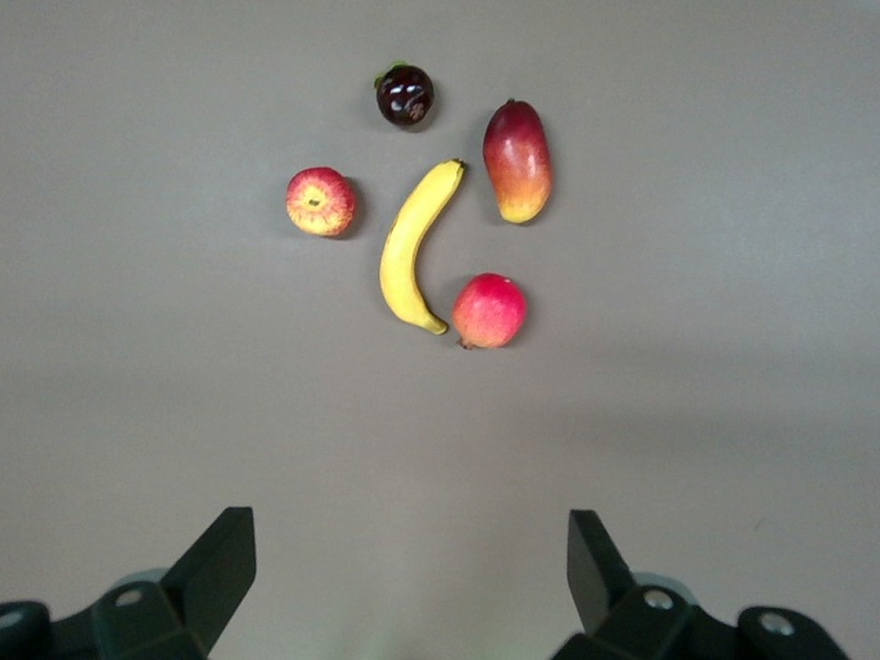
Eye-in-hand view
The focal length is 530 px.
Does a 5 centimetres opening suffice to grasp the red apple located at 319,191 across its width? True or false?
false

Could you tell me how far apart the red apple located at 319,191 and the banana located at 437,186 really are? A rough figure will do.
12 centimetres

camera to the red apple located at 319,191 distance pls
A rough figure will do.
55 centimetres

